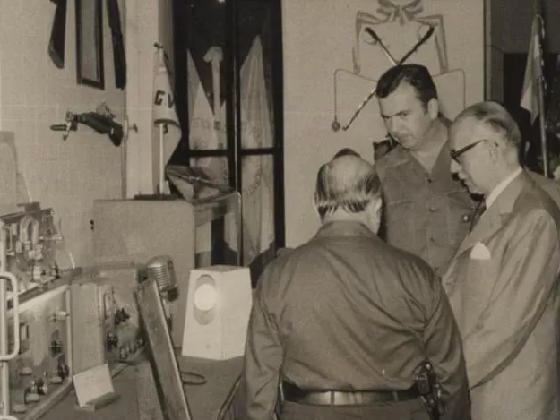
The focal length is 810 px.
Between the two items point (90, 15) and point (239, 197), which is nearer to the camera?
point (90, 15)

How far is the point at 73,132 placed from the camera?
3.05 metres

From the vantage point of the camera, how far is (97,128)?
3223 mm

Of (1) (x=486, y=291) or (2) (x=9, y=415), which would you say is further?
(1) (x=486, y=291)

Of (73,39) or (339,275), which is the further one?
(73,39)

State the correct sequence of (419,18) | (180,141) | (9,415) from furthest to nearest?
1. (419,18)
2. (180,141)
3. (9,415)

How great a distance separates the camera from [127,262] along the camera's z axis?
9.87 ft

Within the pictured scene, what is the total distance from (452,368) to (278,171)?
2807mm

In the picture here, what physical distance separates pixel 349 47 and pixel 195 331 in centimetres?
259

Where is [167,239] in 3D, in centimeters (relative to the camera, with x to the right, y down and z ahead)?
(-43, 11, 311)

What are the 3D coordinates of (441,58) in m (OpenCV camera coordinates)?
(0.99, -0.93, 5.04)

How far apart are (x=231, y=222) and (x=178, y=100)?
70 centimetres

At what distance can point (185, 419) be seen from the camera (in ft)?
6.41

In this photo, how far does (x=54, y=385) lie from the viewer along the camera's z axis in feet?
7.33

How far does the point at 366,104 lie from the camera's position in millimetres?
4982

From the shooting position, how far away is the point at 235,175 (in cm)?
445

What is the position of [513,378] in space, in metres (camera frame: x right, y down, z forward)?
(0.66, 0.47, 2.34)

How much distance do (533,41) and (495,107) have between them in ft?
8.87

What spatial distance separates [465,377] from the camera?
2.12 metres

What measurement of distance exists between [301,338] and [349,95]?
3236 millimetres

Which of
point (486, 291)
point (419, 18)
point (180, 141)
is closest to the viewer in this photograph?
point (486, 291)

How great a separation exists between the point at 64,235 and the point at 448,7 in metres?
3.09

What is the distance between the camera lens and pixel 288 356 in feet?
6.60
